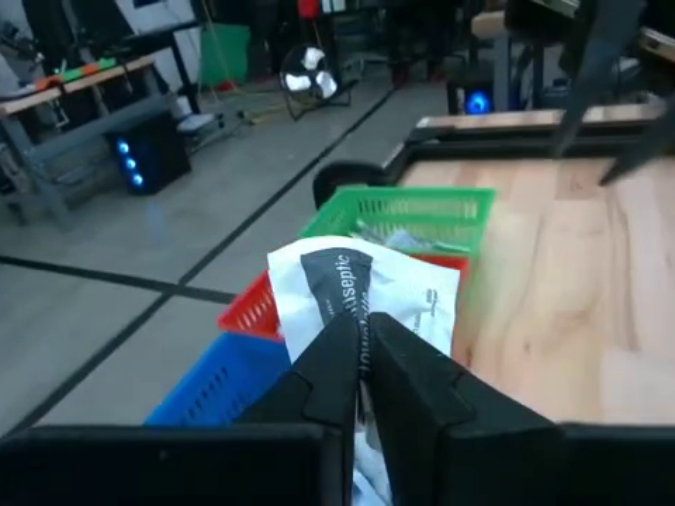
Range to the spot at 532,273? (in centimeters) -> I'd say 38.8 centimeters.
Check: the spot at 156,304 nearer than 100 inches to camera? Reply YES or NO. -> YES.
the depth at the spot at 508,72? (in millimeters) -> It's about 1678 millimeters away.
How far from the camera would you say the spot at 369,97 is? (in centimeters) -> Roughly 440.4 centimeters.
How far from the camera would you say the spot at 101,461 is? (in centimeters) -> Estimated at 3.5 centimeters.
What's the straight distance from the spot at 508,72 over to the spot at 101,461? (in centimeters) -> Looks like 188.8 centimeters.
